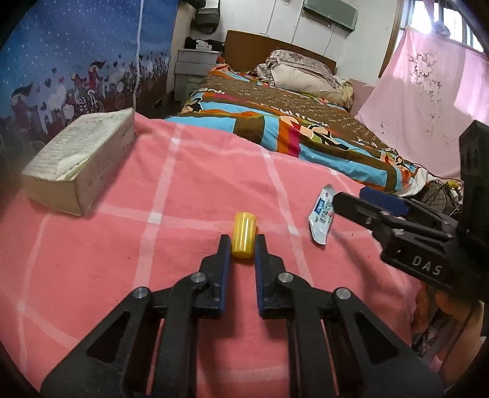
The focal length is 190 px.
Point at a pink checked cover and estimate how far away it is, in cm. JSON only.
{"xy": [184, 181], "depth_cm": 15.3}
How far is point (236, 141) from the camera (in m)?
0.221
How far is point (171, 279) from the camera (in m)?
0.096
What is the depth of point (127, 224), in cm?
11.4
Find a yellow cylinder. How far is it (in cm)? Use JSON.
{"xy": [245, 221], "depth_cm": 12.3}
